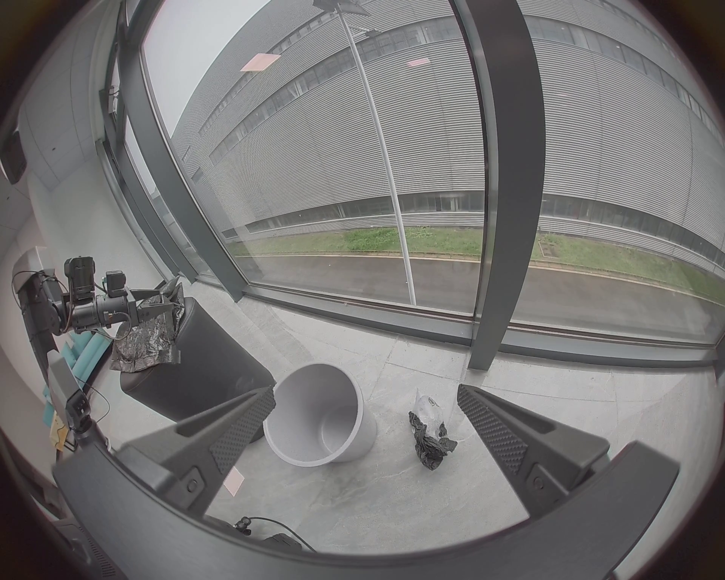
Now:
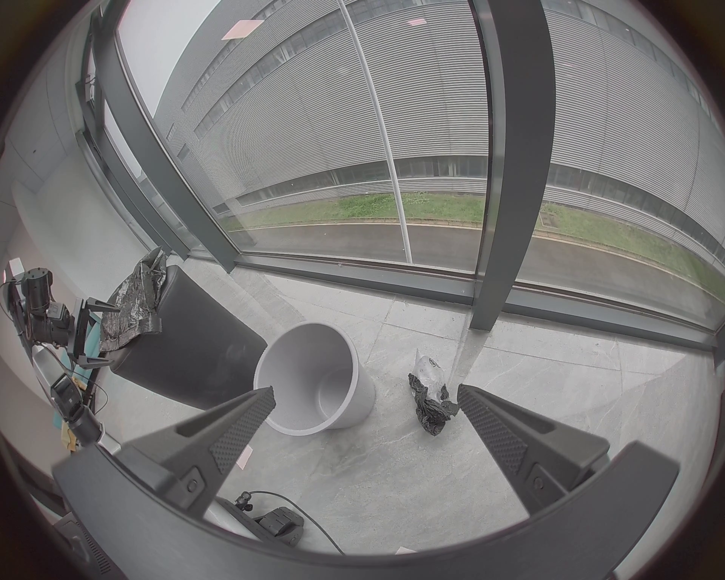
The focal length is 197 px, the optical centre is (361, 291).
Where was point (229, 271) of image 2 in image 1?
[236, 300]
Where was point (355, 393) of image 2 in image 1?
[360, 428]
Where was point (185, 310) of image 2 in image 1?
[201, 343]
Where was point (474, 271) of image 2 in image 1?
[472, 313]
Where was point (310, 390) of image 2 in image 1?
[314, 424]
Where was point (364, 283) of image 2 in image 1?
[368, 323]
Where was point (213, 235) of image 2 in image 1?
[223, 264]
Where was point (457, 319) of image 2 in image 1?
[457, 359]
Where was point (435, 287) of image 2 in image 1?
[435, 329]
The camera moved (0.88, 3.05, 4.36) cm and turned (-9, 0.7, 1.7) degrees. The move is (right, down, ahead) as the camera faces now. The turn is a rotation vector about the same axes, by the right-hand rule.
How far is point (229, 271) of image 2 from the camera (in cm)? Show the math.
In image 1: (236, 300)
Lens distortion: too large to triangulate
Depth by eye ≈ 119.1 cm
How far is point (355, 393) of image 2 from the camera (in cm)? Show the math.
In image 1: (360, 428)
Lens distortion: too large to triangulate
Depth by eye ≈ 29.8 cm
